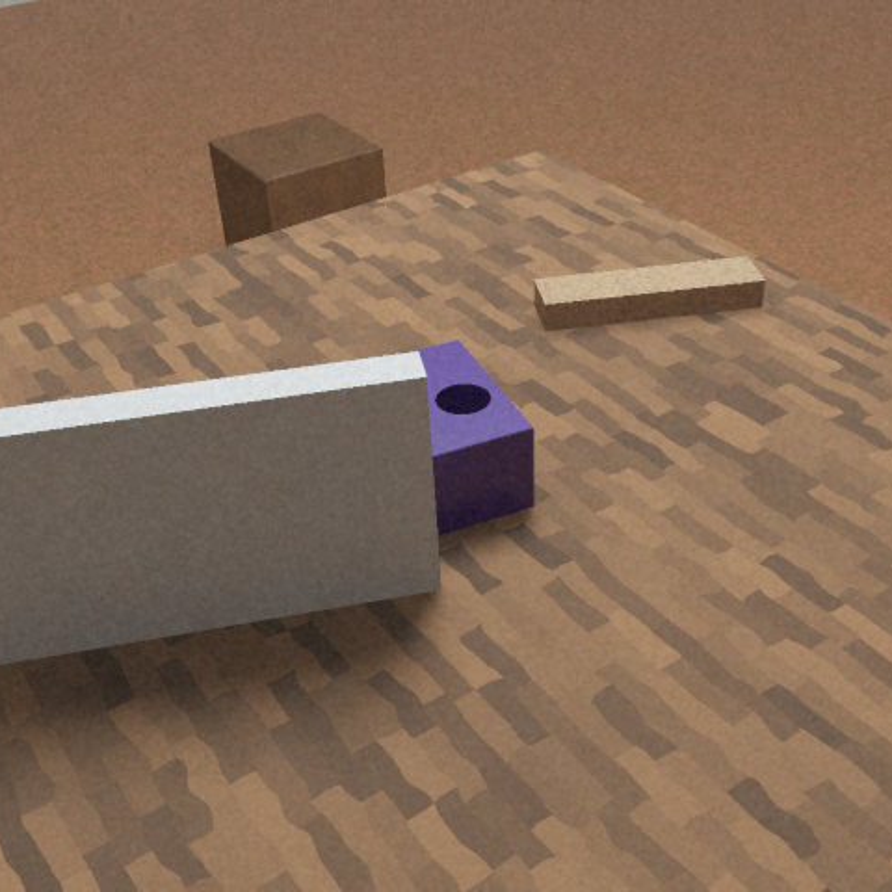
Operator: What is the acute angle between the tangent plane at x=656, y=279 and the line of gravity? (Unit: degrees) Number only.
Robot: 90
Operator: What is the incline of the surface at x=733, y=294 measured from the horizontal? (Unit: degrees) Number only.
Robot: 89
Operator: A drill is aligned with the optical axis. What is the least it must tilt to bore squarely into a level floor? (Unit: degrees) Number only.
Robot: 54
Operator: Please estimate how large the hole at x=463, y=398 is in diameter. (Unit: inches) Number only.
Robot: 1.1
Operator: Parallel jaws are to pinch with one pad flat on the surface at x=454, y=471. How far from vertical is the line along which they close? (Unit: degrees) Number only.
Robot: 90
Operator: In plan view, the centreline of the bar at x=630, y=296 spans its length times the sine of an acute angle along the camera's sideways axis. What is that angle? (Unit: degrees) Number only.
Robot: 84
